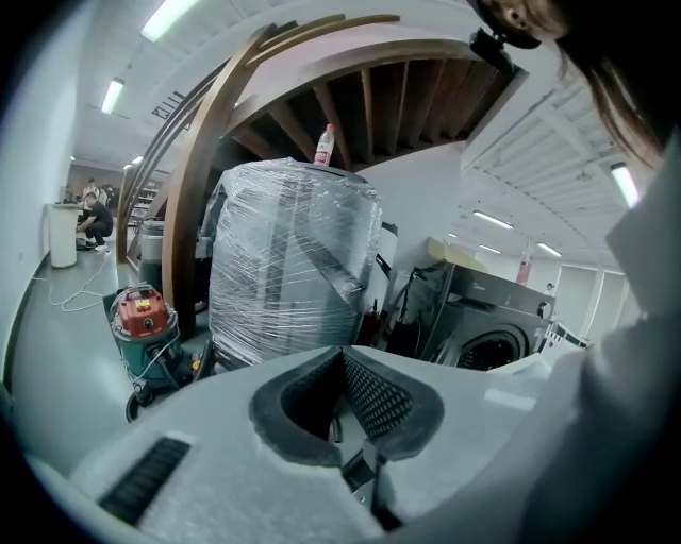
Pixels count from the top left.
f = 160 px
Pick the nearer of the spot at (252, 142) and the spot at (220, 206).
=> spot at (220, 206)
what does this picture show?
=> a fisheye view from a gripper of a bright indoor space, with large items stored under a wooden staircase.
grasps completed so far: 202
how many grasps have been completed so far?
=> 202 grasps
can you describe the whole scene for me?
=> a gripper with dark textured jaws points toward a big plastic-wrapped object with a bottle on top, sitting beneath wooden stairs. a red and green vacuum stands to the left and a grey front-loading washing machine is to the right. people can be seen in the background on the left, and strip lights run along the white ceiling.
Estimate depth: the wrapped appliance at pixel (286, 255). [cm] No need to be exact. Just the number.
=> 50
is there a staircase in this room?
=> yes, a wooden one
